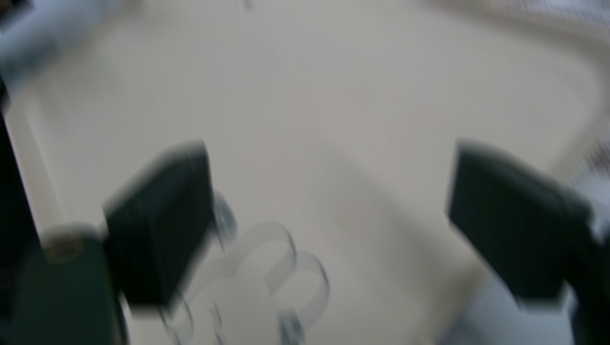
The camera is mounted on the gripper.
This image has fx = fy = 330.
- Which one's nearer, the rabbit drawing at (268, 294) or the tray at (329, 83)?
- The rabbit drawing, I think.
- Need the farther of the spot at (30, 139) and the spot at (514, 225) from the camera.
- It would be the spot at (30, 139).
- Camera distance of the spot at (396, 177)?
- Close to 15.1 cm.
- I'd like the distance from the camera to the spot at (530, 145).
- That's 13.8 cm.
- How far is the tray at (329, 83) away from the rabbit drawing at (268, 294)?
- I'd say 12.1 cm.
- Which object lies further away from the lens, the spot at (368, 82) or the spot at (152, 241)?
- The spot at (368, 82) is farther.
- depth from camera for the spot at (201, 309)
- The spot at (201, 309) sits about 15.1 cm away.
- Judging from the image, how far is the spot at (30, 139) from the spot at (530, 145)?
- They're about 34.4 cm apart.
